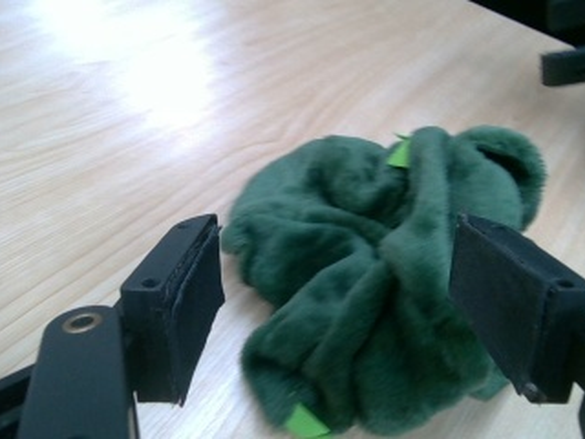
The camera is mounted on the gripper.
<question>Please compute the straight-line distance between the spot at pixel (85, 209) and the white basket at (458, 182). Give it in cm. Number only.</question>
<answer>No white basket visible</answer>
